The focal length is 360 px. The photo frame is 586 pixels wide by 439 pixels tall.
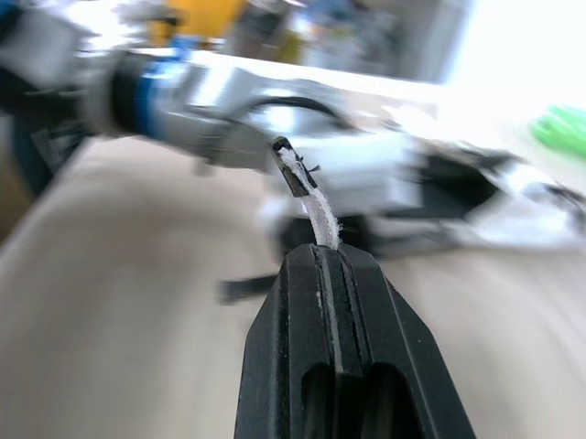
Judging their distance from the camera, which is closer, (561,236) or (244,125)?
(244,125)

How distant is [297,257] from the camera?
0.079 metres

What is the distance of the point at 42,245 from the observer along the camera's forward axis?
0.749 feet

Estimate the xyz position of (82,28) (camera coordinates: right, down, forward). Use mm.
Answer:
(-142, -129, 235)

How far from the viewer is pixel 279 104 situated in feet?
0.675

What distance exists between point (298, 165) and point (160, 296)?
146 millimetres

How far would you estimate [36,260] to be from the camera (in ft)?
0.716

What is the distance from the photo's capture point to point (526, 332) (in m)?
0.239

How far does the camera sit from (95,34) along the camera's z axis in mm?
232

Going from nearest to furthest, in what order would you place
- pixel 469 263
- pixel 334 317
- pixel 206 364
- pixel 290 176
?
pixel 334 317, pixel 290 176, pixel 206 364, pixel 469 263

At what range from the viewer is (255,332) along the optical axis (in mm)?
65

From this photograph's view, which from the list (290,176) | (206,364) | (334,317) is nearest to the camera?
(334,317)

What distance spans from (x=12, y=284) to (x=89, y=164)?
13.6 cm

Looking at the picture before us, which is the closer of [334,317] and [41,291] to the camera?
[334,317]

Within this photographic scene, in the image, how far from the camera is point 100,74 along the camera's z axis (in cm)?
21.2

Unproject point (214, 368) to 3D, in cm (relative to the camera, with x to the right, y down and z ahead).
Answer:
(-4.2, 7.6, 18.4)

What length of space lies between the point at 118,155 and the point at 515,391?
349 millimetres

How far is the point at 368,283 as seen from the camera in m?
0.072

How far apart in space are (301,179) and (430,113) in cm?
50.7

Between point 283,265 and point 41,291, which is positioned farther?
point 41,291

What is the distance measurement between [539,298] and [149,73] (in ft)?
1.027

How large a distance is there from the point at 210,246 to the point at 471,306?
188 mm

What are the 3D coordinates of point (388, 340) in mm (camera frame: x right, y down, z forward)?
(16, 20, 61)
